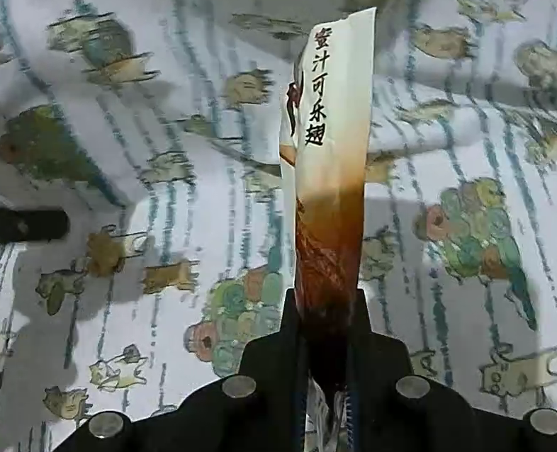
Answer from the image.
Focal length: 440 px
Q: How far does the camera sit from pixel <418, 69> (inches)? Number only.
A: 11.0
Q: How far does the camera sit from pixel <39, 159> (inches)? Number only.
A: 10.9
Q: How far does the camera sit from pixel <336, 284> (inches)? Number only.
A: 3.9
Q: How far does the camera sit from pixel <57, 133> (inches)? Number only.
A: 10.3
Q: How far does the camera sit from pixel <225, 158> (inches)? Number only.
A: 12.7
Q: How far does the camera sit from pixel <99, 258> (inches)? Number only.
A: 12.7
